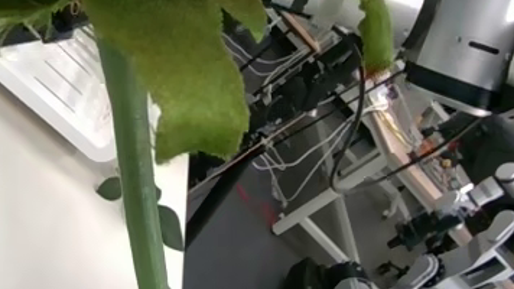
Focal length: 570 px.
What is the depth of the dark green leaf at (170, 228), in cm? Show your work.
True size ≈ 5.6 cm
Edge pixels: (166, 207), (175, 249)
Apparent size = √((175 − 166)² + (249 − 207)²) = 43 px
Depth = focal length × true size ÷ apparent size = 570 × 5.6 ÷ 43 = 74.2 cm
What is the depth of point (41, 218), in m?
0.585
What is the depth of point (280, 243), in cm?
289.7
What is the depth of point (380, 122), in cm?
291.6
